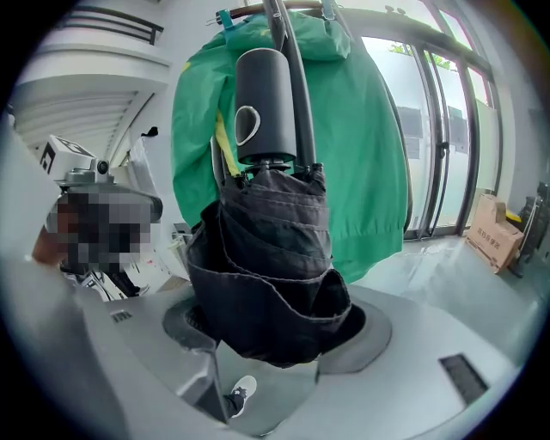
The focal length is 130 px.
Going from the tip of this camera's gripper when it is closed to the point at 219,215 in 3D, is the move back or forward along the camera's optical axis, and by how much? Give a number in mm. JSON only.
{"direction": "back", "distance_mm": 31}

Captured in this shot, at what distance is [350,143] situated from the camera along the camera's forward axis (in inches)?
8.04

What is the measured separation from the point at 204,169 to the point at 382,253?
1.446 ft

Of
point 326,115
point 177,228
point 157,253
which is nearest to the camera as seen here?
point 326,115

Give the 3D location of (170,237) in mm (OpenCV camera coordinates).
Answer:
(-1133, 219, 1177)

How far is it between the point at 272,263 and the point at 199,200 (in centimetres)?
24.4

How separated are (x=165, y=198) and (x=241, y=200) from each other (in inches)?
65.64

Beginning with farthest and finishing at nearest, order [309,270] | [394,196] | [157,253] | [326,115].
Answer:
[157,253] → [394,196] → [326,115] → [309,270]

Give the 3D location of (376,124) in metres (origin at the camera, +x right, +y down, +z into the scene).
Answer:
(0.205, -0.188, 0.187)

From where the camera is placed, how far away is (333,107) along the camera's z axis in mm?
183

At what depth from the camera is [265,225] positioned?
0.216ft

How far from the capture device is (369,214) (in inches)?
9.80

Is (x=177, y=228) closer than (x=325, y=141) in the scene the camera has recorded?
No

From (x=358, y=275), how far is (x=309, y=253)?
41.4cm

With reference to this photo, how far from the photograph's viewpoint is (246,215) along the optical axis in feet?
0.222

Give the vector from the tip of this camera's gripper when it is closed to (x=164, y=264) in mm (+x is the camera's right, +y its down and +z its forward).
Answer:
(-1554, 610, 1340)

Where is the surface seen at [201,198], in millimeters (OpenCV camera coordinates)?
(-151, -38, 245)

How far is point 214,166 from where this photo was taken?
0.720 feet

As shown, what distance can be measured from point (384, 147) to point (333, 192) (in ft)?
0.499

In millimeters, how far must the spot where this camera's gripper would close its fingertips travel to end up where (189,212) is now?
234

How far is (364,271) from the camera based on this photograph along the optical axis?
334 mm

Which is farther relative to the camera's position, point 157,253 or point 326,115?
point 157,253

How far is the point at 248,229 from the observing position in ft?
0.224

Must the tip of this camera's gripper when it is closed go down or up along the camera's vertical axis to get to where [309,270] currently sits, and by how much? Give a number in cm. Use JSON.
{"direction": "up", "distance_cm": 2.5}

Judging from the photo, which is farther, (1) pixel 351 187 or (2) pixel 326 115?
(1) pixel 351 187

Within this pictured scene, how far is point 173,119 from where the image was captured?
0.560ft

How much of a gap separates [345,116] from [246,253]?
27.8 centimetres
